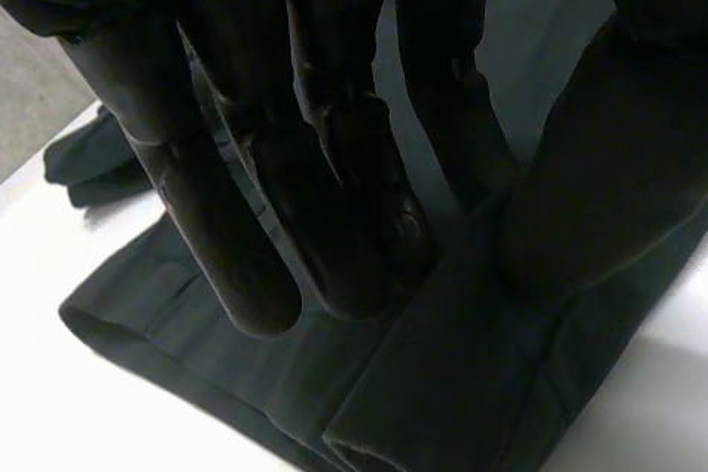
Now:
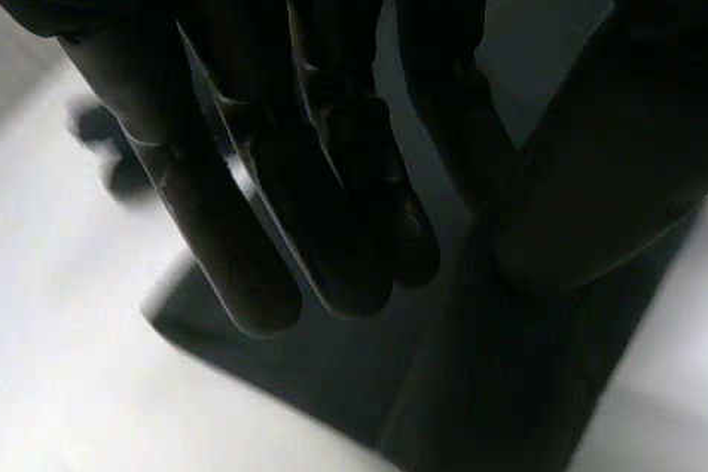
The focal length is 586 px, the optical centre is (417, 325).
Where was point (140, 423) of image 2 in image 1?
[92, 461]
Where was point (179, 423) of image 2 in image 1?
[131, 464]
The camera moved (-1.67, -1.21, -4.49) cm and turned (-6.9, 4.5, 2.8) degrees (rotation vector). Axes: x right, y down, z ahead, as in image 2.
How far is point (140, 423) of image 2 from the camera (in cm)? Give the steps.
Same point in image 1: (92, 461)
Lens distortion: small
Corrected for the turn = (92, 461) rotated by (6.9, -4.5, -2.8) degrees = (43, 410)
Disparity in x = 43 - 140 = -97 px
Pixels from centre = 43 - 417 = -374 px
Depth = (focal length * move right - pixels from centre * move ahead) / disparity = (586 * (-1.67) - (-374) * (-4.49)) / (-97) = (-978.62 - 1679.26) / (-97) = -2657.88 / (-97) = 27.4 cm
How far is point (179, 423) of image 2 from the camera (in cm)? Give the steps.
Same point in image 1: (131, 464)
Lens distortion: small
Corrected for the turn = (131, 464) rotated by (6.9, -4.5, -2.8) degrees = (85, 410)
Disparity in x = 85 - 179 = -94 px
Pixels from centre = 85 - 417 = -332 px
Depth = (focal length * move right - pixels from centre * move ahead) / disparity = (586 * (-1.67) - (-332) * (-4.49)) / (-94) = (-978.62 - 1490.68) / (-94) = -2469.3 / (-94) = 26.3 cm
